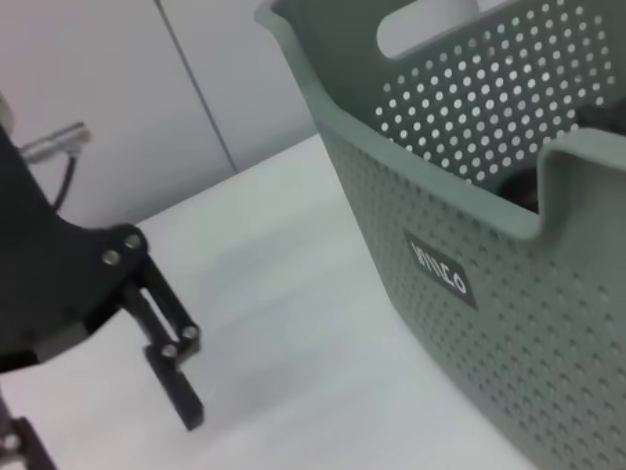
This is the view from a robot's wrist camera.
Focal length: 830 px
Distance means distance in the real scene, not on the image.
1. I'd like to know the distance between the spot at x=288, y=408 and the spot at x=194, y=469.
5.8 cm
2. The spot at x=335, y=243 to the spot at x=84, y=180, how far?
26.9 cm
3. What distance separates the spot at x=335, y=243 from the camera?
59.4 cm
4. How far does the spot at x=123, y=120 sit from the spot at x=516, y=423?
49.3 cm
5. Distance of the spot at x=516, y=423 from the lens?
34.7 cm
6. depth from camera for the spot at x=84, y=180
74.6 cm
